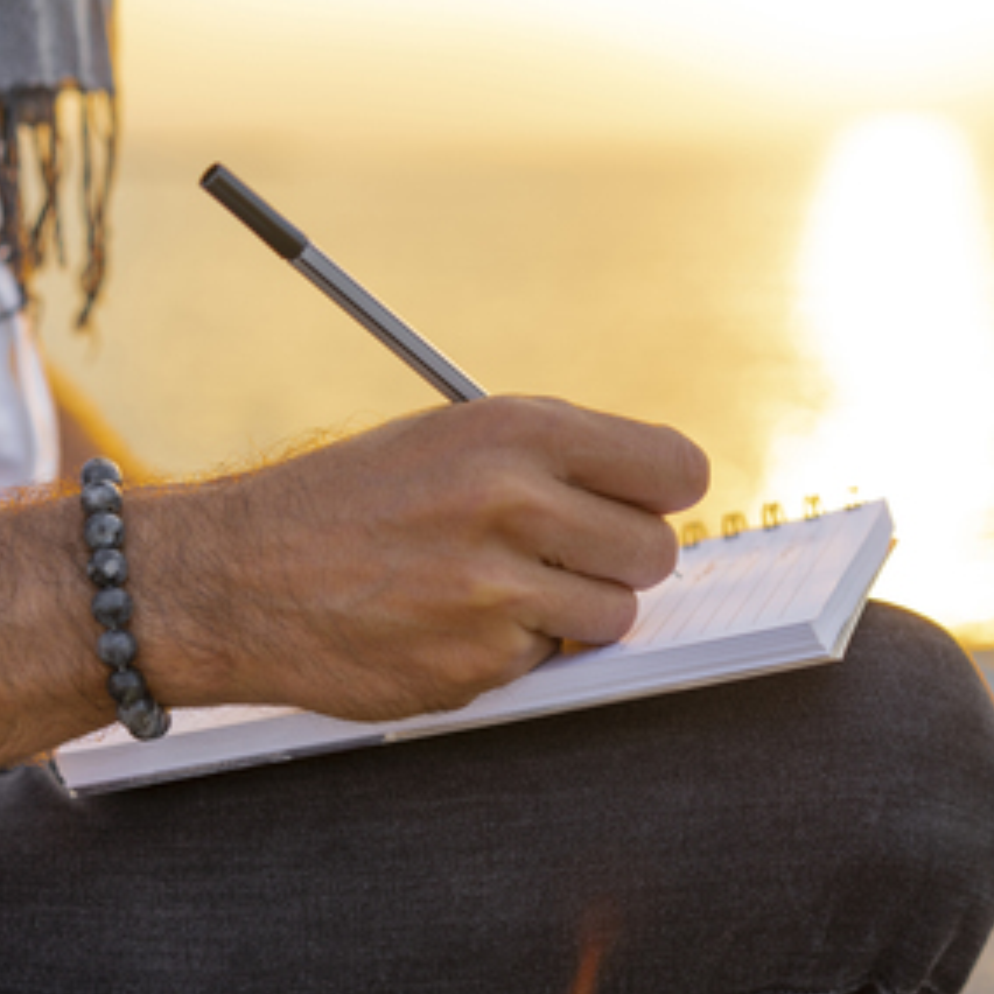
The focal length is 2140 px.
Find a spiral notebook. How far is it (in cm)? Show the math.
Location: (656, 656)
Endpoints: (68, 789), (880, 565)
Apparent span = √((880 − 68)² + (789 − 565)²) = 842 px
Real span ≈ 18.7 cm
Distance = focal length × real span / apparent span = 2140 × 18.7 / 842 = 47.5 cm
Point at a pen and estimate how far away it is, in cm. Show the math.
Location: (341, 285)
Endpoints: (204, 173), (474, 400)
Apparent span = √((474 − 204)² + (400 − 173)²) = 353 px
Real span ≈ 7.7 cm
Distance = focal length × real span / apparent span = 2140 × 7.7 / 353 = 46.7 cm
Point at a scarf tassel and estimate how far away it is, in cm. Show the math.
Location: (43, 176)
Endpoints: (40, 89), (78, 327)
Apparent span = √((78 − 40)² + (327 − 89)²) = 241 px
Real span ≈ 7.1 cm
Distance = focal length × real span / apparent span = 2140 × 7.1 / 241 = 63.0 cm
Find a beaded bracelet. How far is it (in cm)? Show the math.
Location: (117, 600)
Endpoints: (92, 460), (141, 736)
Apparent span = √((141 − 92)² + (736 − 460)²) = 280 px
Real span ≈ 5.8 cm
Distance = focal length × real span / apparent span = 2140 × 5.8 / 280 = 44.3 cm
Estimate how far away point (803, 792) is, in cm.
48.3
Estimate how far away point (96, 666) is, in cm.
44.4
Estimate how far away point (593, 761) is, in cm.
48.6
